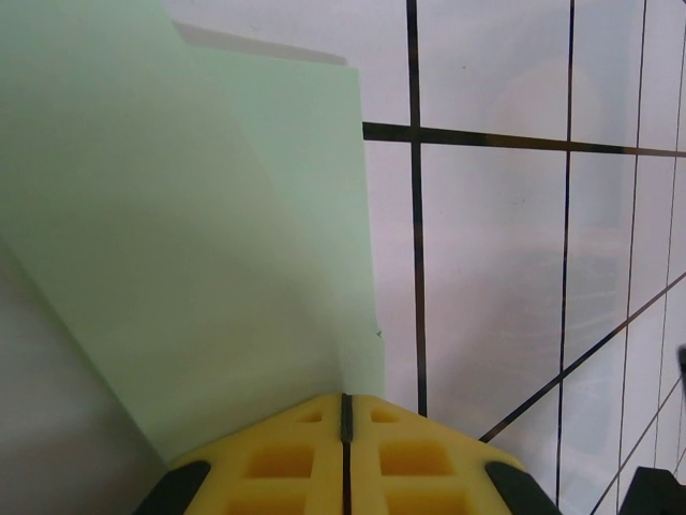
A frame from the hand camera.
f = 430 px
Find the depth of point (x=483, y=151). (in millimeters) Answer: 130
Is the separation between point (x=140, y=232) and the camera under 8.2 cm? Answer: Yes
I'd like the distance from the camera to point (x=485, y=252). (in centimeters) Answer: 13.5
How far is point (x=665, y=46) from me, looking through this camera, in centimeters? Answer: 25.8
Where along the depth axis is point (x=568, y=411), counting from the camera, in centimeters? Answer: 19.9
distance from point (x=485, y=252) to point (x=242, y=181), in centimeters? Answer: 9.0
